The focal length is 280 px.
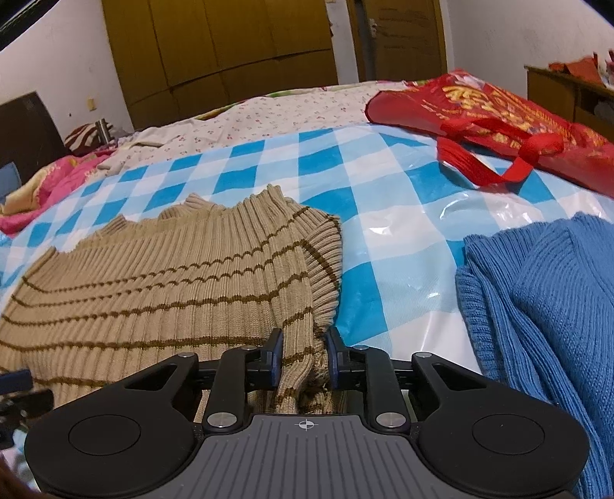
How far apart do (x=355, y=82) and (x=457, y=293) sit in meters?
2.643

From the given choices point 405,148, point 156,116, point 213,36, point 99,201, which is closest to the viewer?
point 405,148

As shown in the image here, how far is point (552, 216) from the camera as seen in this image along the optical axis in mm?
191

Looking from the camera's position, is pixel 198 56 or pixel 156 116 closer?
pixel 198 56

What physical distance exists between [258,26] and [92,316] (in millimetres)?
2150

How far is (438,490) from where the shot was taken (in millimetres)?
32

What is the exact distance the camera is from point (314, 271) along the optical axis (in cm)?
17.9

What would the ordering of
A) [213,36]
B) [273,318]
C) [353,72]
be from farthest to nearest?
[353,72]
[213,36]
[273,318]

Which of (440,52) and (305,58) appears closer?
(305,58)

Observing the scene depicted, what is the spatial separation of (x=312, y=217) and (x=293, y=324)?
105 millimetres

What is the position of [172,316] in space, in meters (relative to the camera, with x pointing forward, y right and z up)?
(0.164, -0.086, -0.041)

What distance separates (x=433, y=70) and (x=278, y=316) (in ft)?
9.674

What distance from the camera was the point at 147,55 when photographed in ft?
5.181

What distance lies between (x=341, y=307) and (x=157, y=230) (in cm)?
21.5

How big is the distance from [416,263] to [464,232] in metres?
0.050

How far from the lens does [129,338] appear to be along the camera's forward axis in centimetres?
14.9

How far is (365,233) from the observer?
0.215m

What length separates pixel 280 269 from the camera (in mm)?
183

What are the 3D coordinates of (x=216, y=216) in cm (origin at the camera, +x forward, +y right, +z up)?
(27.0, -8.8, 3.3)

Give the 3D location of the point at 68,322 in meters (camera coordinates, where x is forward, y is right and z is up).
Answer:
(0.164, -0.189, -0.055)

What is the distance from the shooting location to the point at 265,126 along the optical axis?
0.631 m

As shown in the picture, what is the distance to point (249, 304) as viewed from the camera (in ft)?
0.547
